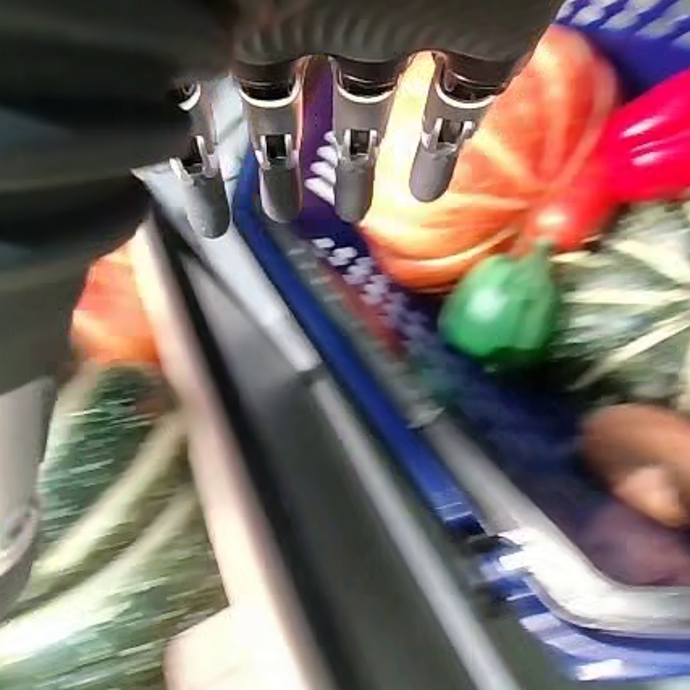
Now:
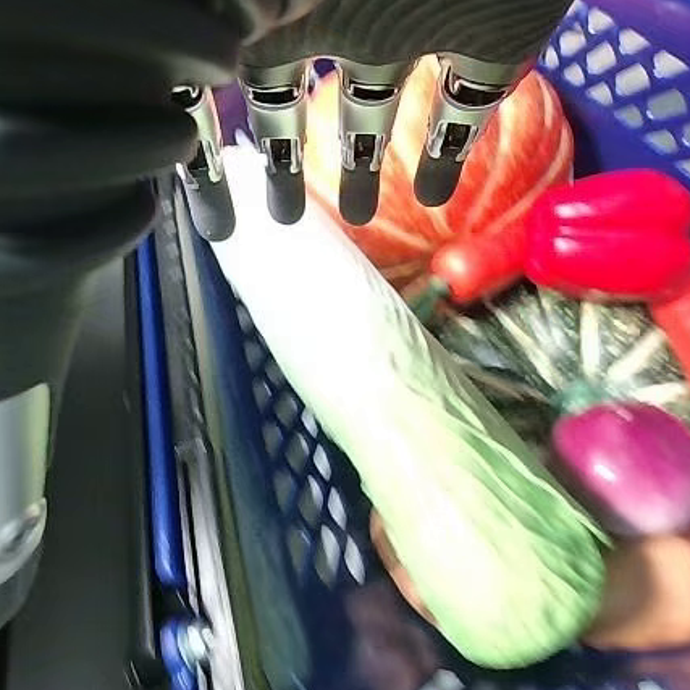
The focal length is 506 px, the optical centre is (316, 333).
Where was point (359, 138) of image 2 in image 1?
on the gripper
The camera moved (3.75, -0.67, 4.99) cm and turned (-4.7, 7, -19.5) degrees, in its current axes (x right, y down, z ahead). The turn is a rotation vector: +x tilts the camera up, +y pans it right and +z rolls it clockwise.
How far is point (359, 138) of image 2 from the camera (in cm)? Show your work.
Same point in image 1: it moves with the camera, so can't triangulate
Depth ≈ 15.7 cm
